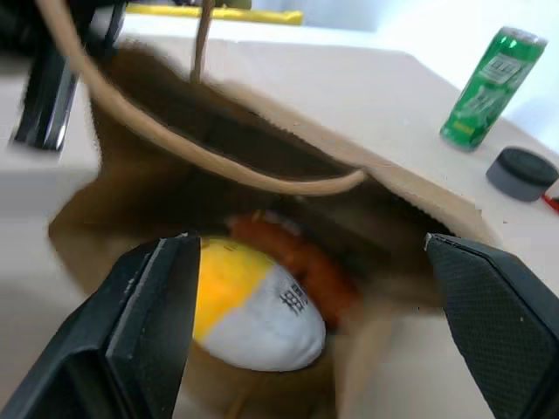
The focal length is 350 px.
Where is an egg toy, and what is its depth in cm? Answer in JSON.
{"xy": [248, 308], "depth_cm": 17.1}
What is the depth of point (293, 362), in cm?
17.0
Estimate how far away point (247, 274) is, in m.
0.183
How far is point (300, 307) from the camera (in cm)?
18.3
